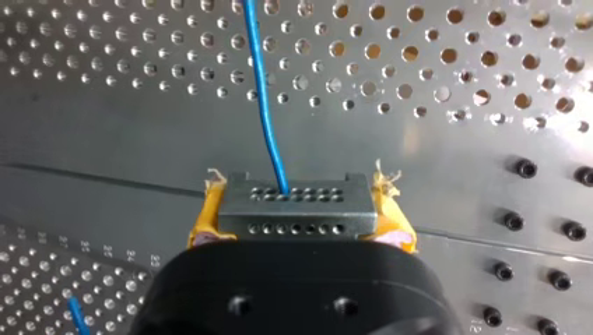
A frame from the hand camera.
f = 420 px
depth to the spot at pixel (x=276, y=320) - 3 inches
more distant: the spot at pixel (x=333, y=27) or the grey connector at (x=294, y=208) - the spot at pixel (x=333, y=27)
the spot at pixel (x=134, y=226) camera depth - 12 inches
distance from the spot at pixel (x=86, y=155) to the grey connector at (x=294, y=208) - 10 inches
